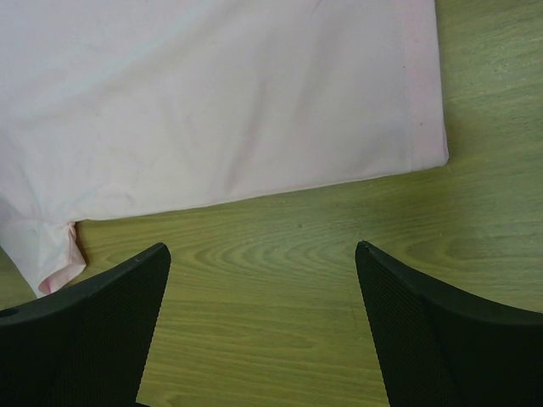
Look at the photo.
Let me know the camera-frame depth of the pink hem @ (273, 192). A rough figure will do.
25 cm.
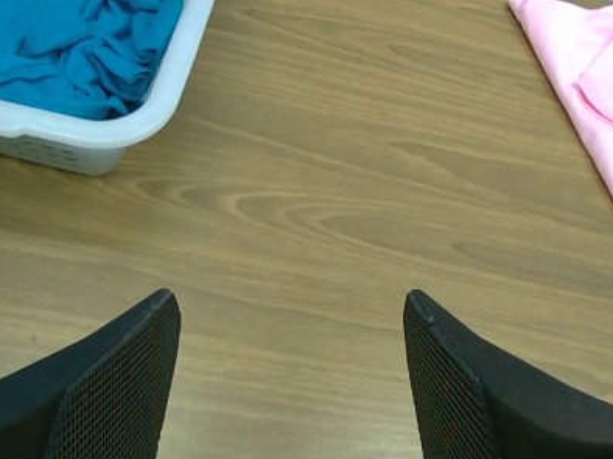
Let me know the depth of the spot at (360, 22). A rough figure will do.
49 cm.
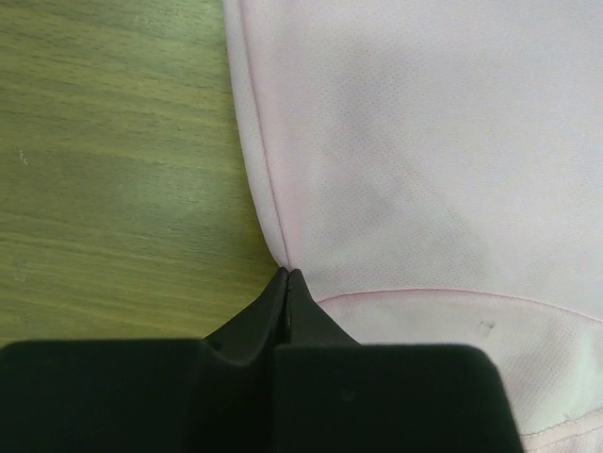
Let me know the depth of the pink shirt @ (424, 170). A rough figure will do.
14 cm.
